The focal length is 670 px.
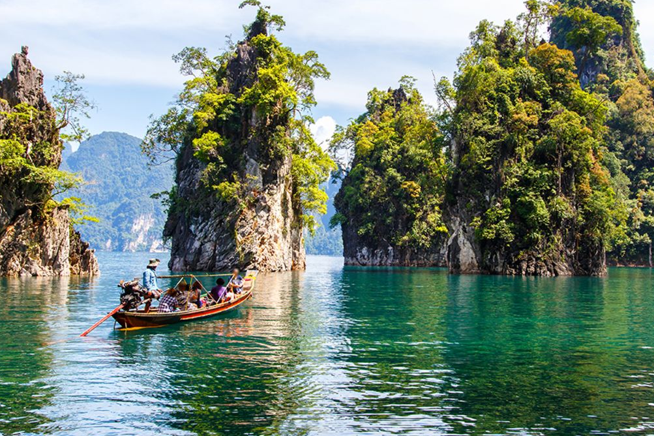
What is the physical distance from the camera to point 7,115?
5063 cm

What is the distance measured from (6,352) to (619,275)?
57.3 meters

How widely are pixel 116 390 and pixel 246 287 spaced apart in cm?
1983

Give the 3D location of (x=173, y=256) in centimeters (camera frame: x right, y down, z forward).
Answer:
(-1642, 407, 7236)

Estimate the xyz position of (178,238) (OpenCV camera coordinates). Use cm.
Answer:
(-1549, 214, 7090)

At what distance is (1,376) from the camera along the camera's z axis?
15.4 metres

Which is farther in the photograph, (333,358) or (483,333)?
(483,333)

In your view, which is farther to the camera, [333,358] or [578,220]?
[578,220]

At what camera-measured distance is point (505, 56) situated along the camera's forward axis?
215 feet

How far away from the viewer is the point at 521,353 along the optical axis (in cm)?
1824

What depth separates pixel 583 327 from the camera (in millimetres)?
23712

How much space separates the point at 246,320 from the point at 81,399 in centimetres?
1310

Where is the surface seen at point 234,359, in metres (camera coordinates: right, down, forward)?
(-2.42, 3.71, 17.72)

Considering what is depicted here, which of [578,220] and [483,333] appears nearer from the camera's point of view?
[483,333]

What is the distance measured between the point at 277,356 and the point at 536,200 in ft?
144

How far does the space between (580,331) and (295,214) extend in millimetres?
55355

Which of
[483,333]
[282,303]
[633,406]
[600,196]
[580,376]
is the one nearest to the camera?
[633,406]

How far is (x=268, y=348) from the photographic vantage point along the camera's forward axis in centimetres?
1940

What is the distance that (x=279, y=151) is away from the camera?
213 ft

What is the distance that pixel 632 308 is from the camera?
101 ft

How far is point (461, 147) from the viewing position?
63647 millimetres

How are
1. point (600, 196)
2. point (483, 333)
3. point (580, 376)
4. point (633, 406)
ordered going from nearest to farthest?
point (633, 406), point (580, 376), point (483, 333), point (600, 196)

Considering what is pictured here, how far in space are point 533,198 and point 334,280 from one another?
1869 centimetres
